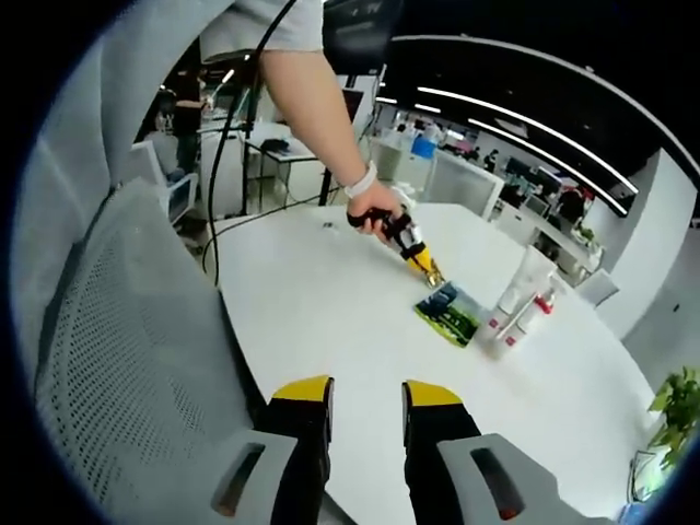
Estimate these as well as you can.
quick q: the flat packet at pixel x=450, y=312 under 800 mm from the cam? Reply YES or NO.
YES

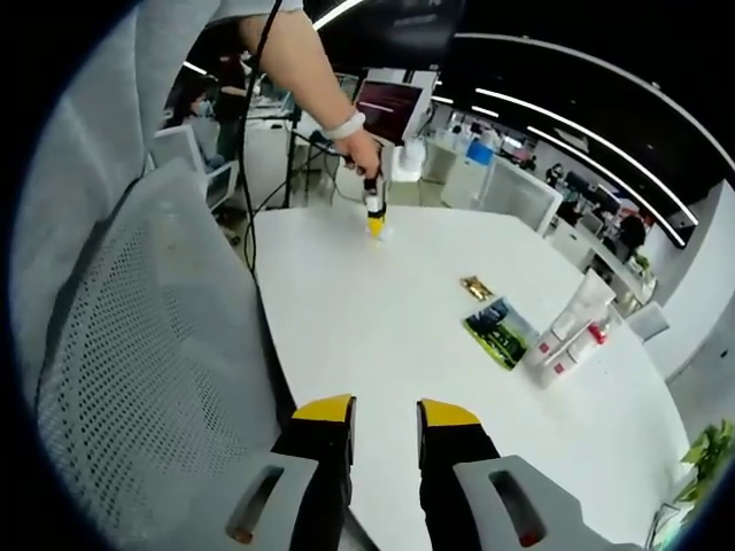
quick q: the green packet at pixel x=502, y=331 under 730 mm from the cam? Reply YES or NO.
YES

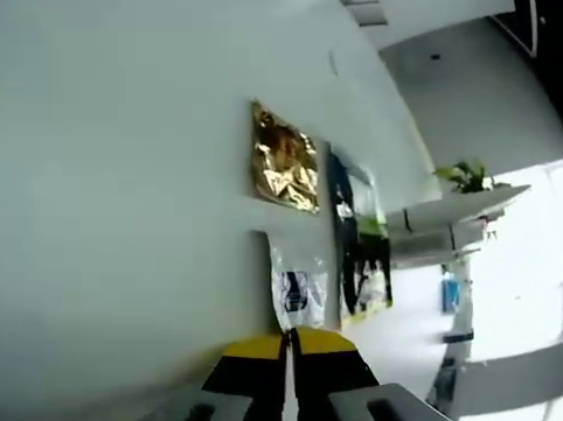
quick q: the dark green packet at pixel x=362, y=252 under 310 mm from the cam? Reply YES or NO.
YES

